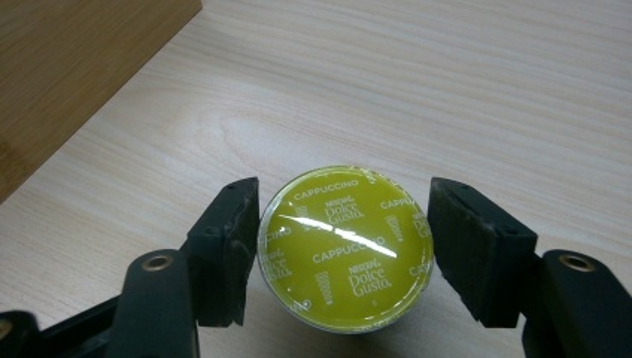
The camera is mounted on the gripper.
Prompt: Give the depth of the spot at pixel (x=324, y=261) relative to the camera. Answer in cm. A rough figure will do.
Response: The spot at pixel (x=324, y=261) sits about 8 centimetres away.

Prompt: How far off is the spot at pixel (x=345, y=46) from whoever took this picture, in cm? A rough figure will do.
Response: Around 20 centimetres.

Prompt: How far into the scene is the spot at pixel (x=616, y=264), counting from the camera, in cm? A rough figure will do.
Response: 13 centimetres, roughly.

